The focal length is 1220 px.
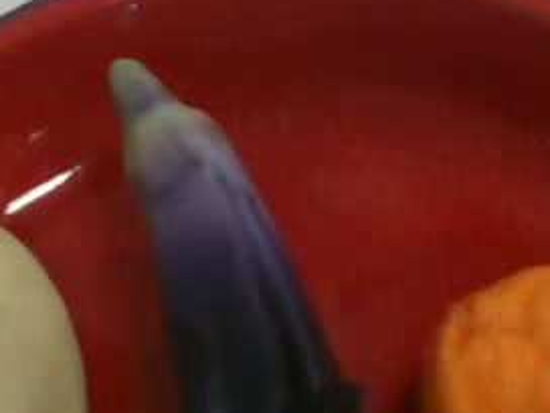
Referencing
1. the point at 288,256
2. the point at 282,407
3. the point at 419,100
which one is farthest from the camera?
the point at 419,100

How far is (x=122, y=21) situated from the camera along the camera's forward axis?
11.02 inches

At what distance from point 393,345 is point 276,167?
0.052 meters

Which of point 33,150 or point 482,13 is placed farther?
point 33,150

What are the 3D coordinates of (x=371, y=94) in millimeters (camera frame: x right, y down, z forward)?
(22, -26, 283)

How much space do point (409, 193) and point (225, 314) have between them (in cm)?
6.0

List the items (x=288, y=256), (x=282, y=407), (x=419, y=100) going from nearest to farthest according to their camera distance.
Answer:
(x=282, y=407) → (x=288, y=256) → (x=419, y=100)

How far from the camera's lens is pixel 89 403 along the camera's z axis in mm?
276

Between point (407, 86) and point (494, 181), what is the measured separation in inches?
1.19

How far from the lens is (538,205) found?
266mm

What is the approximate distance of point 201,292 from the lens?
24.4 centimetres

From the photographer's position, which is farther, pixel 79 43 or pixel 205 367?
pixel 79 43

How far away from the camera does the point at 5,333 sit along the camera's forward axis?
0.767 ft

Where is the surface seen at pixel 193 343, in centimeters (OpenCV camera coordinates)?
(-1.6, 2.7, 24.2)

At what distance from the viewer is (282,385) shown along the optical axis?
0.232 metres

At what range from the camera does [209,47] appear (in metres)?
0.285

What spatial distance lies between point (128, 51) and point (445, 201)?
8.0cm

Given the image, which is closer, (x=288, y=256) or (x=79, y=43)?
(x=288, y=256)

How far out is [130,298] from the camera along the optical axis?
0.933 ft

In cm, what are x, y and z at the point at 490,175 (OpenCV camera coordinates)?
(4.8, -0.7, 27.1)

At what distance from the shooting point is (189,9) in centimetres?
28.0

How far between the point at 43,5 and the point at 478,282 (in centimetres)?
11.5

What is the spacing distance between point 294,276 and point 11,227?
80 mm
